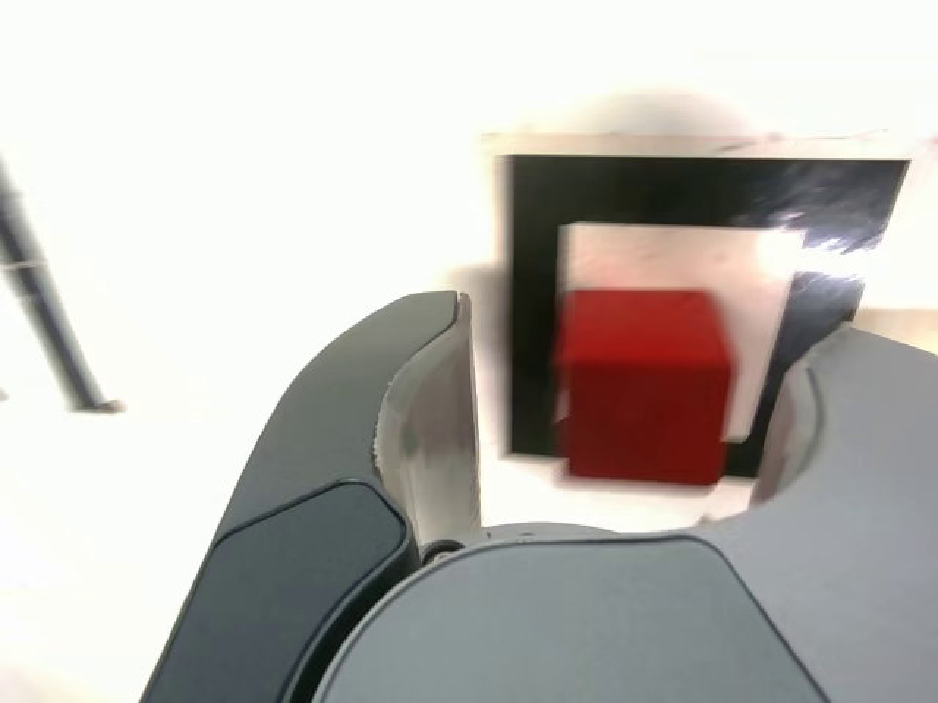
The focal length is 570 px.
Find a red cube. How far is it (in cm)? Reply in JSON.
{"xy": [642, 355], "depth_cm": 13.5}
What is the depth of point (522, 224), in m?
0.163
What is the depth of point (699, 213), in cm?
15.1
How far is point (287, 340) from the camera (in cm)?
20.2
